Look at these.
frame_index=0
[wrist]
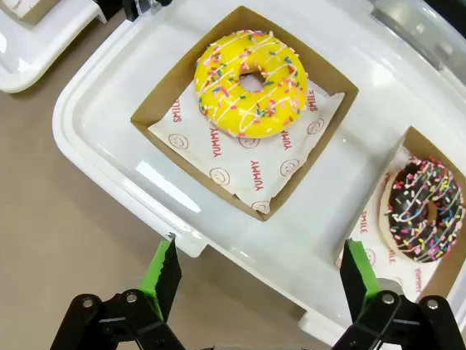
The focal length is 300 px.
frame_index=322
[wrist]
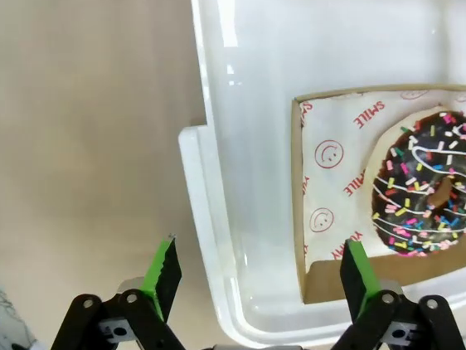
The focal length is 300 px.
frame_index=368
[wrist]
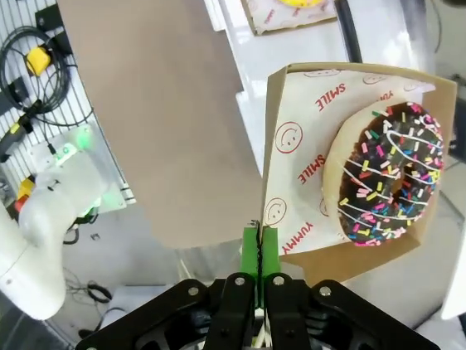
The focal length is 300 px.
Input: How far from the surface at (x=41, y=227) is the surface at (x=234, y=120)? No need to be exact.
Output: 41 centimeters
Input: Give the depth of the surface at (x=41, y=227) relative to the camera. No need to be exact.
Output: 49 centimeters
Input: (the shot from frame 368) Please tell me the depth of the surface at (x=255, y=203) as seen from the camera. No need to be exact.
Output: 56 centimeters
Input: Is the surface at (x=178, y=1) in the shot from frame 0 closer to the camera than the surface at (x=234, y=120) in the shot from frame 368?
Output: Yes
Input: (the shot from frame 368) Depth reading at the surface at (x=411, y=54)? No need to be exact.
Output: 41 centimeters
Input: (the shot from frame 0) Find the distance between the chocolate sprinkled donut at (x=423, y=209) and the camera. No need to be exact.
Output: 22 centimeters
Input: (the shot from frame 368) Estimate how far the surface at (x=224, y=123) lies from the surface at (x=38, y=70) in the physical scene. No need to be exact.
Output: 48 centimeters
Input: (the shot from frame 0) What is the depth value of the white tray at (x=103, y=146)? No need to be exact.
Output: 23 centimeters
